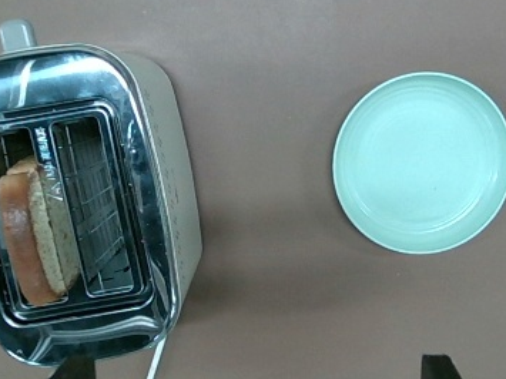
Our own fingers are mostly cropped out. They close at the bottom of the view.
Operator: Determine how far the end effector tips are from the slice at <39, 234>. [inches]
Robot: About 10.9 inches.
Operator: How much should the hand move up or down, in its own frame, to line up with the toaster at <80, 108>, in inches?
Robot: 3.0 inches up.
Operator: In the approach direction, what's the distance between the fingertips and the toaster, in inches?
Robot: About 9.9 inches.
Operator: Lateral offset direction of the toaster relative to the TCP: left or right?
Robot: Left.
